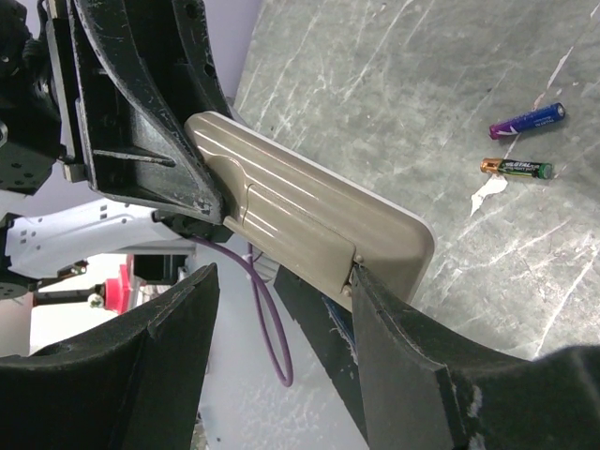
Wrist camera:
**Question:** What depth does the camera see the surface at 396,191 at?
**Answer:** About 13.9in.

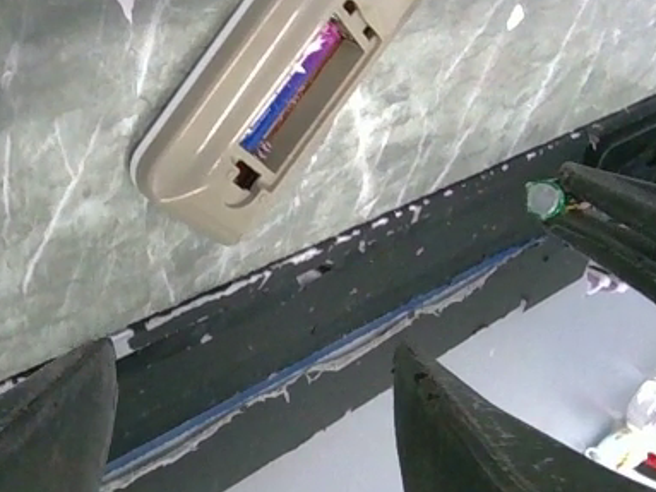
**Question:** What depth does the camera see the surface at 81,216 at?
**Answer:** About 8.2in.

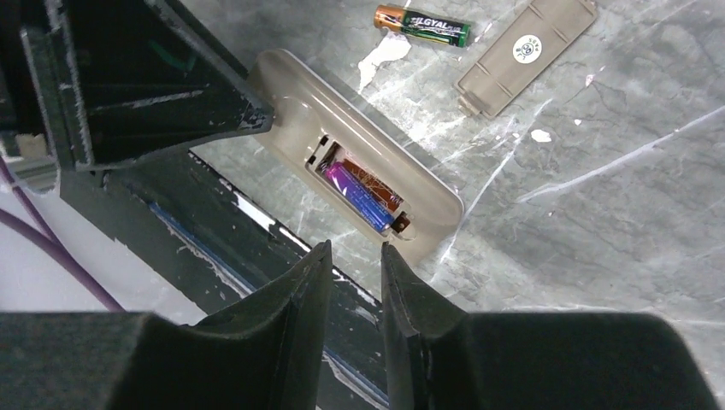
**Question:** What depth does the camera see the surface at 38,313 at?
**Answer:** About 1.3in.

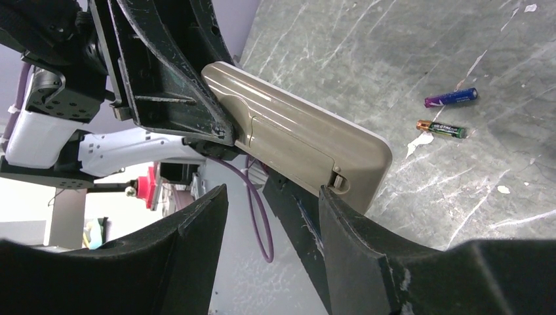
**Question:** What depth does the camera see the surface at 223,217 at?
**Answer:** About 5.3in.

